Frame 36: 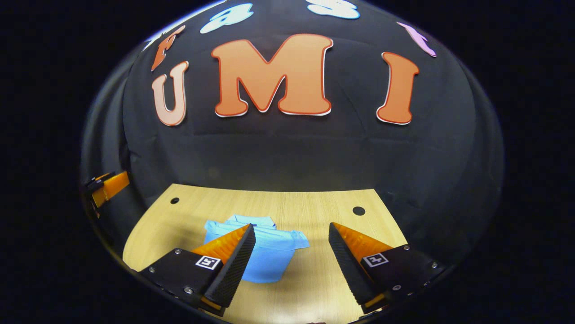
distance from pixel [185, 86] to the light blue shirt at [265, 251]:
26.6in
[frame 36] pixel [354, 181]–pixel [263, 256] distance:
19.4in
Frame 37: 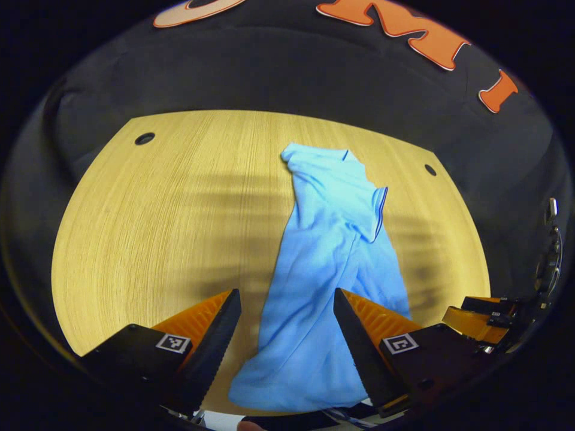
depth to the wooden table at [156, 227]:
10.2in
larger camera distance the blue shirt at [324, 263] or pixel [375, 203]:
pixel [375, 203]
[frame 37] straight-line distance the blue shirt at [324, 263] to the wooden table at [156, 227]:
10.6in
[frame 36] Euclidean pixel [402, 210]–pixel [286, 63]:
34.7in
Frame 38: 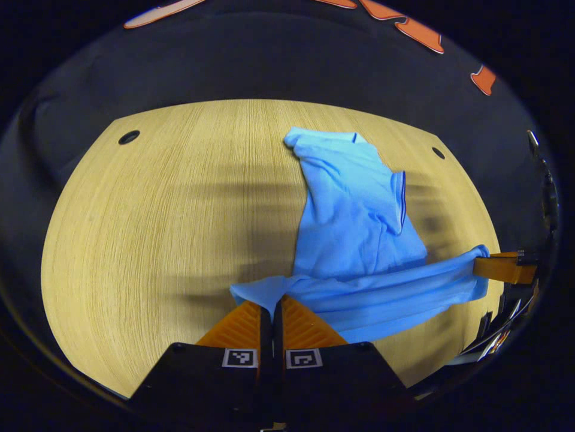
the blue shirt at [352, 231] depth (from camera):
9.5in
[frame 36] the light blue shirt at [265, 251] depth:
14.2in
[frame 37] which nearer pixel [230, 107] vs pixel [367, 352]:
pixel [367, 352]
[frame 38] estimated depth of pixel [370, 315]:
6.9in
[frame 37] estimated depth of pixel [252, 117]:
17.7in
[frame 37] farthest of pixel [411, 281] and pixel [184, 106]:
pixel [184, 106]
